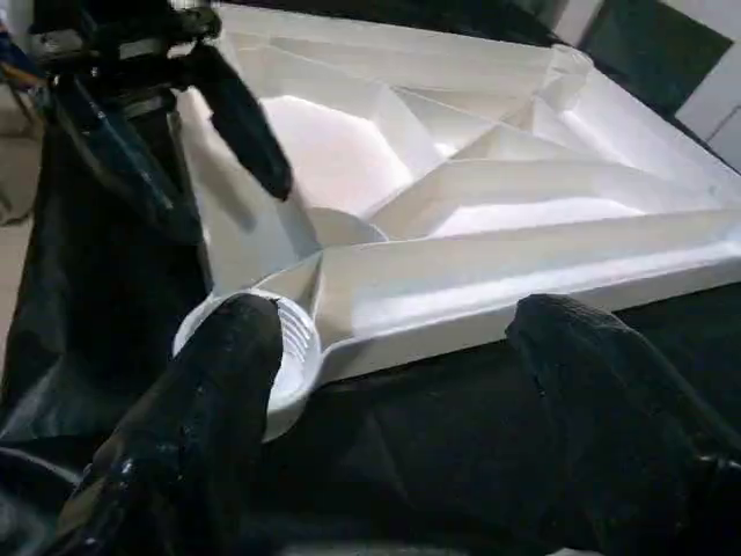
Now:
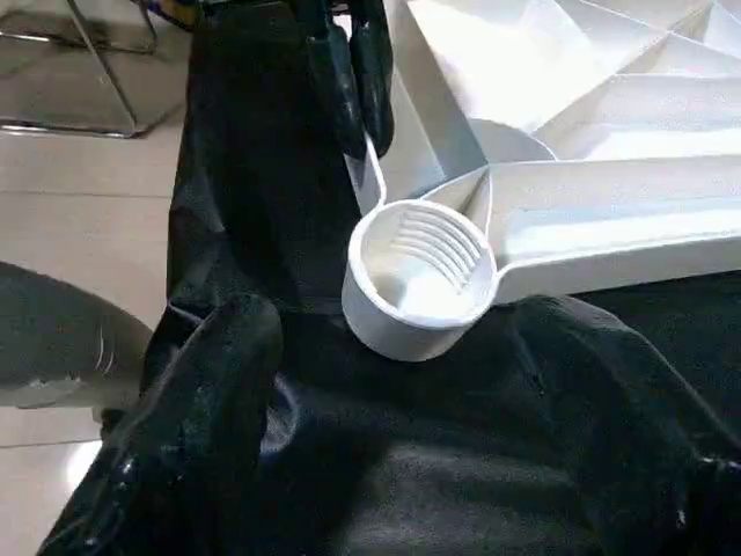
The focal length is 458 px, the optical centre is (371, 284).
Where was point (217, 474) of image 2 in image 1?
on the gripper
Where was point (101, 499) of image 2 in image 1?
on the gripper
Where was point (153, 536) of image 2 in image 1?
on the gripper
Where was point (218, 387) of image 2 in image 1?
on the gripper
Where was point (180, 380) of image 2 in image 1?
on the gripper
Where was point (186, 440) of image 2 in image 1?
on the gripper
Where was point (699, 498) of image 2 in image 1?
on the gripper
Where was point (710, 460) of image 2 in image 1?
on the gripper
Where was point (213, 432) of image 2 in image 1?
on the gripper
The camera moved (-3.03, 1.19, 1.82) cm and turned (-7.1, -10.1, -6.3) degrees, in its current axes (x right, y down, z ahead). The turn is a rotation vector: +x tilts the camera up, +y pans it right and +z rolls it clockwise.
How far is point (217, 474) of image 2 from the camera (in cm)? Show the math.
In image 1: it moves with the camera, so can't triangulate
Estimated depth: about 6.2 cm
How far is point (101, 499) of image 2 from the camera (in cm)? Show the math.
In image 1: it moves with the camera, so can't triangulate
Estimated depth: about 4.9 cm
